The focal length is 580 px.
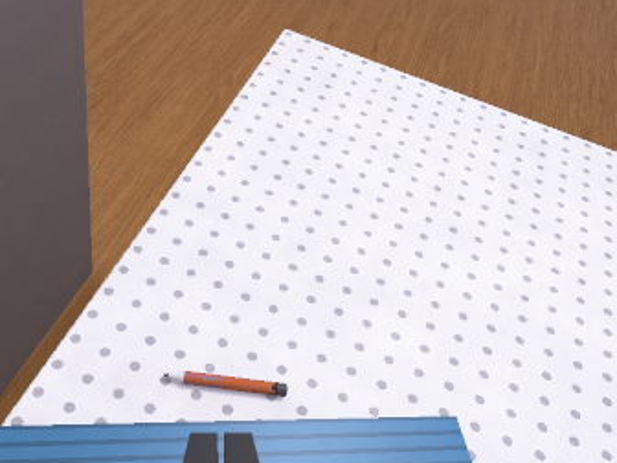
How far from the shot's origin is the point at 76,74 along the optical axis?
90.9 centimetres

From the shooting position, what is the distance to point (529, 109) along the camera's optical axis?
7.509 ft

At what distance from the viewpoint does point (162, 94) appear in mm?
1821

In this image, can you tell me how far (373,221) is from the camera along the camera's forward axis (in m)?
0.591

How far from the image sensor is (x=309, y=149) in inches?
25.17

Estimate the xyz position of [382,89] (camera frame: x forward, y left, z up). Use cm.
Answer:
(75.1, -8.4, 16.8)

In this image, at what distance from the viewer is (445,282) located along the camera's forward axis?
1.844ft

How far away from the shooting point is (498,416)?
478 mm

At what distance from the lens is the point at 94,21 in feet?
6.530

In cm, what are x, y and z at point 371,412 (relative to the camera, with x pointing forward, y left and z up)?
(44.7, -4.8, -14.0)
